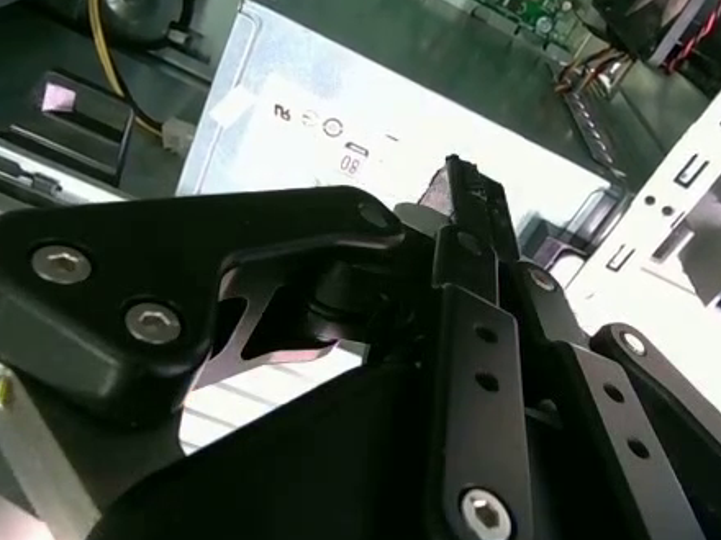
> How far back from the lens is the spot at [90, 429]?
About 7.5cm.
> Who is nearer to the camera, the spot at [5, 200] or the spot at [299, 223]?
That's the spot at [299, 223].
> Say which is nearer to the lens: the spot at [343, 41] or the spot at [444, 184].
The spot at [444, 184], it seems.
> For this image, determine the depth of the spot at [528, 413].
Approximately 9.3cm.
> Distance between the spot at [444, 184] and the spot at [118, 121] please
Somewhere around 13.2cm.
